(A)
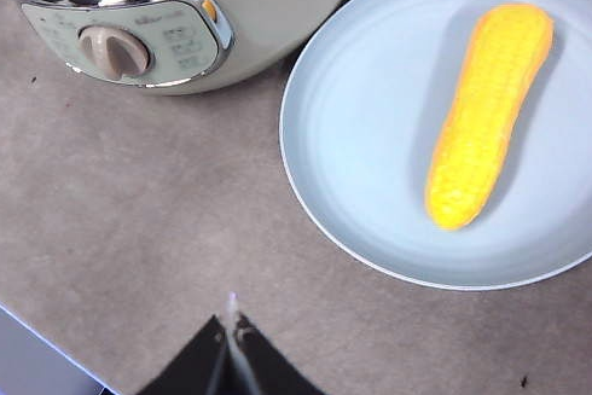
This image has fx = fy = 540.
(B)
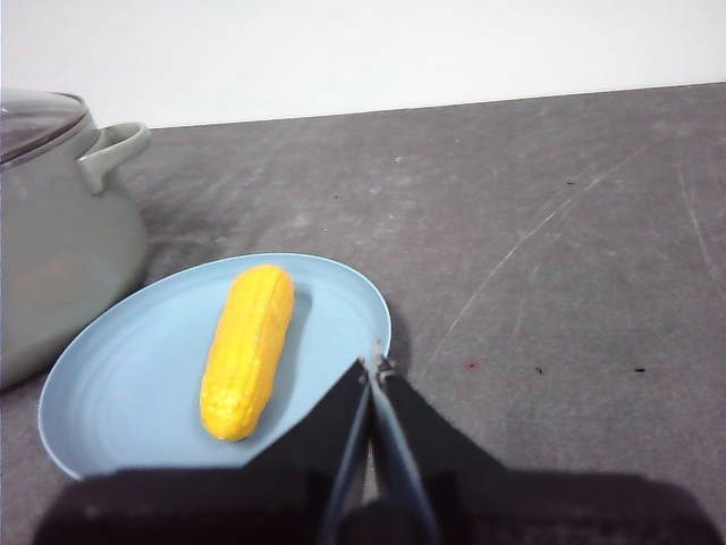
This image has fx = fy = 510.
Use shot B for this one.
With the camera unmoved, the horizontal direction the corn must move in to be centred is right.
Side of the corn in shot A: right.
